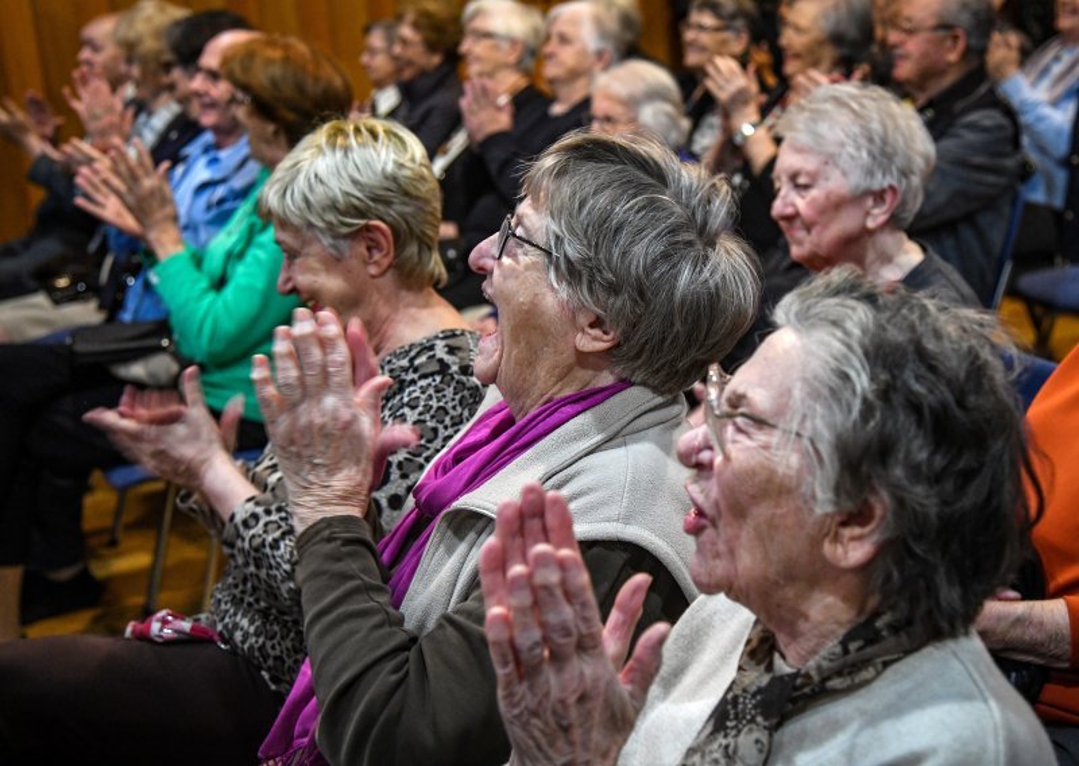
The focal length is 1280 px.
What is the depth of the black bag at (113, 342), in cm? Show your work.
Endpoints: (69, 349), (170, 332)
Physical span ≈ 26.1 cm
Span in the image = √((170 − 69)² + (349 − 332)²) = 102 px
Depth = focal length × physical span ÷ span in the image = 1280 × 26.1 ÷ 102 = 327.5 cm
